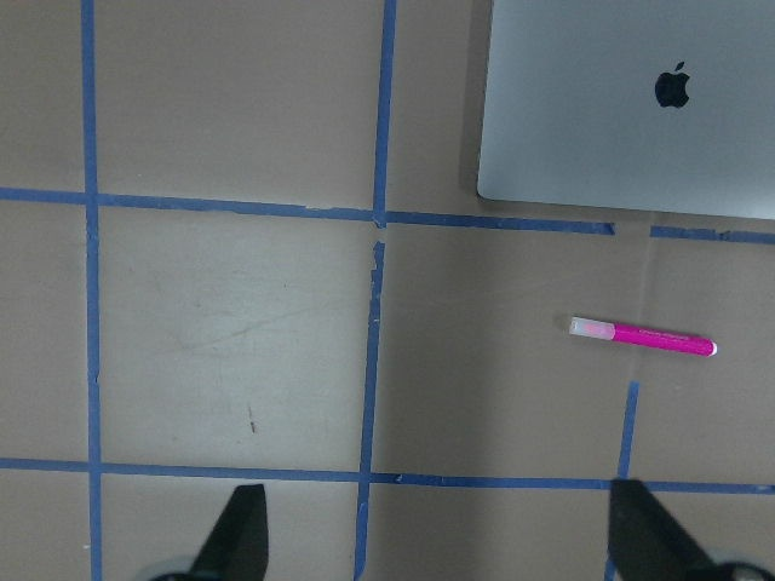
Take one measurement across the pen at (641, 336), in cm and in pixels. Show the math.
Physical size ≈ 13.4 cm
Edges: (570, 324), (717, 349)
Size in the image = √((717 − 570)² + (349 − 324)²) = 149 px
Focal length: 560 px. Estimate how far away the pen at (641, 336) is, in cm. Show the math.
Distance from the camera = focal length × physical size ÷ size in the image = 560 × 13.4 ÷ 149 = 50.4 cm
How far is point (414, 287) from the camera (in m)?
0.491
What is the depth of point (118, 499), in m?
0.510
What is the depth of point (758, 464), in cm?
53.1
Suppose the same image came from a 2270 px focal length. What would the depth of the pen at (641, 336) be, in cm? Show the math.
Distance from the camera = focal length × physical size ÷ size in the image = 2270 × 13.4 ÷ 149 = 204.1 cm
